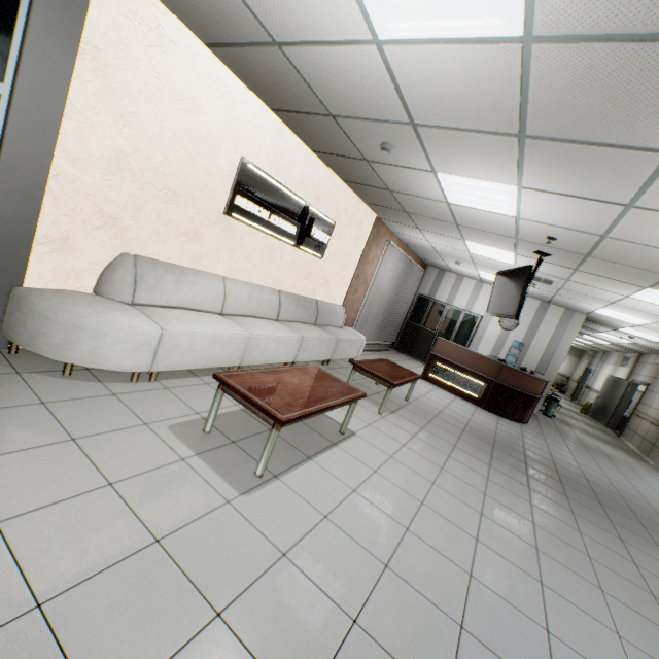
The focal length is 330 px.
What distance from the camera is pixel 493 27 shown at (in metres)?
1.91

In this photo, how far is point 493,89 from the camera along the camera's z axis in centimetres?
238

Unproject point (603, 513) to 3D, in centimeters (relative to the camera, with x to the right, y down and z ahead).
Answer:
(370, 248, 444)

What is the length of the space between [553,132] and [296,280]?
4228mm

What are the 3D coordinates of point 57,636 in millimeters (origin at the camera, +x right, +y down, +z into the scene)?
(-1024, 1155, 1238)

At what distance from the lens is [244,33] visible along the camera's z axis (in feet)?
9.33

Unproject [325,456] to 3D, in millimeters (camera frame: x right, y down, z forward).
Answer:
(-35, 1229, 3186)

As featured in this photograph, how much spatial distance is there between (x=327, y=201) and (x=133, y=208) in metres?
3.38

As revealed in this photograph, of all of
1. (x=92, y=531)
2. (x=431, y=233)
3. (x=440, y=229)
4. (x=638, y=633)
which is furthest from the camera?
(x=431, y=233)

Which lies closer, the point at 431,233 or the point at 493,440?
the point at 493,440

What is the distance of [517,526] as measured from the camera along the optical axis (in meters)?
3.26

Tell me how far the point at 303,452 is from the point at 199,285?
7.82 feet

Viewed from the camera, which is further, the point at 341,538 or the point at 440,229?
the point at 440,229

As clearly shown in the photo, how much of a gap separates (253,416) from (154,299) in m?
1.67

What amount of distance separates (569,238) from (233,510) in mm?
5211

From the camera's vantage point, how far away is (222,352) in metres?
3.88

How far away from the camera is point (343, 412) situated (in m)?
4.44

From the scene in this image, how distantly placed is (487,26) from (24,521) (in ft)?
11.9

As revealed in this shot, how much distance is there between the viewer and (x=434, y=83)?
2564 millimetres

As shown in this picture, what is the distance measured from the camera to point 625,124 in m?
2.24

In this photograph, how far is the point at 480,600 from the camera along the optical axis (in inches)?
85.5

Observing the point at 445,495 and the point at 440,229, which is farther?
the point at 440,229

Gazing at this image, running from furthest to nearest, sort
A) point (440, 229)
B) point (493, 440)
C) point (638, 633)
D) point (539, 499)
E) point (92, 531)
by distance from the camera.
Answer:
1. point (440, 229)
2. point (493, 440)
3. point (539, 499)
4. point (638, 633)
5. point (92, 531)
